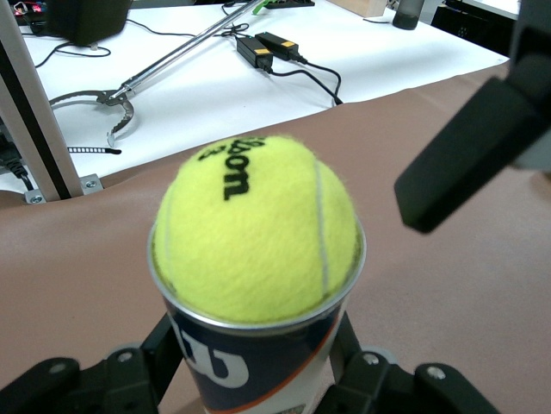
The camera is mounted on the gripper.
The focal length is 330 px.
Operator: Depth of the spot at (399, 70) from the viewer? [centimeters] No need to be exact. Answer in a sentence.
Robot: The spot at (399, 70) is at a depth of 80 centimeters.
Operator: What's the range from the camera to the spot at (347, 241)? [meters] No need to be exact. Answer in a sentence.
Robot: Measured from the camera, the spot at (347, 241) is 0.09 meters away.
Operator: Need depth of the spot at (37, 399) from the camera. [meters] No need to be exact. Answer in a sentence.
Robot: The spot at (37, 399) appears at a camera distance of 0.09 meters.
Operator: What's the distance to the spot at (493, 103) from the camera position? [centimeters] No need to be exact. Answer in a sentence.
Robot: The spot at (493, 103) lies at roughly 11 centimeters from the camera.
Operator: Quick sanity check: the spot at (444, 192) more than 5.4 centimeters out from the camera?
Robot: Yes
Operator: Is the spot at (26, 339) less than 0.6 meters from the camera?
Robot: Yes
